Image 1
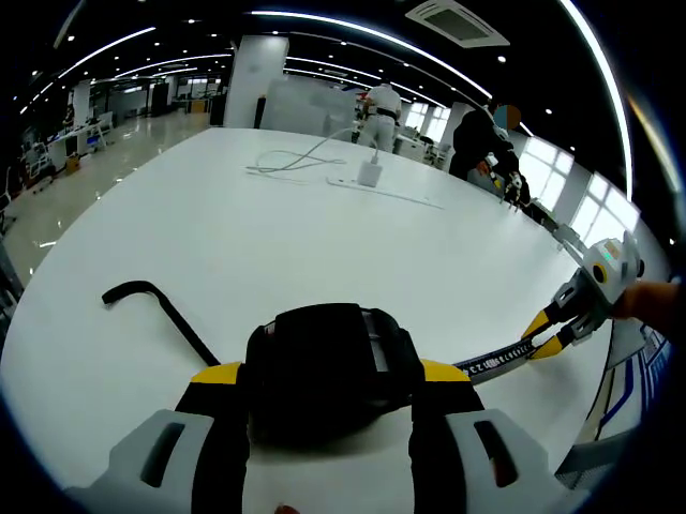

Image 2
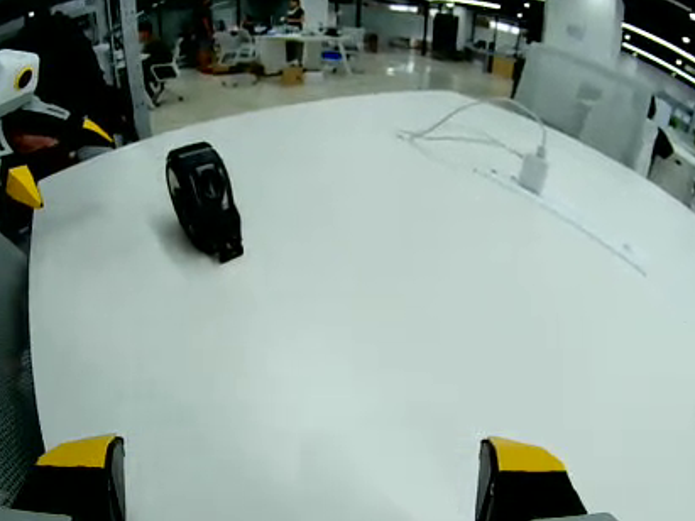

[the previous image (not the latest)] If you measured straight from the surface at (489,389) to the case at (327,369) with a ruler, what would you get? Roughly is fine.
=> 194 mm
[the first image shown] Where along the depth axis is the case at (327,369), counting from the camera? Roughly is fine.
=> 74 mm
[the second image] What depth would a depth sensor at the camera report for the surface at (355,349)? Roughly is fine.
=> 223 mm
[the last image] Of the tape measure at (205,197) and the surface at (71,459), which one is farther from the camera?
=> the tape measure at (205,197)
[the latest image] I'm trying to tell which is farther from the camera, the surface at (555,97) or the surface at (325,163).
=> the surface at (555,97)
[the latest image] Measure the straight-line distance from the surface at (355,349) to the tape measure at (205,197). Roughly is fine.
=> 176 mm
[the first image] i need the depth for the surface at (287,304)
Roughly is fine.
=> 191 mm
